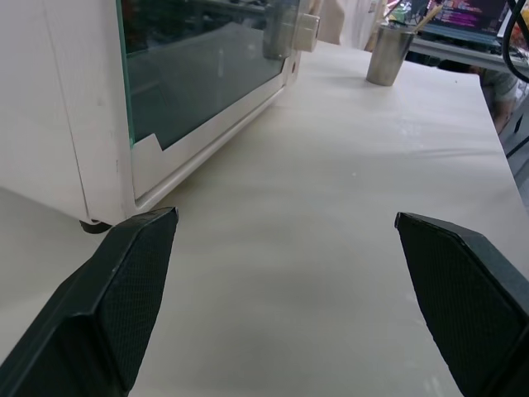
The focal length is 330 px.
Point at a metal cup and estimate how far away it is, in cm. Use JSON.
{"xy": [385, 53], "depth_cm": 48.3}
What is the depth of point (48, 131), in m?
0.14
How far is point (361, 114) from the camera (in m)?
0.38
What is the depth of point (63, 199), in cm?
15.7
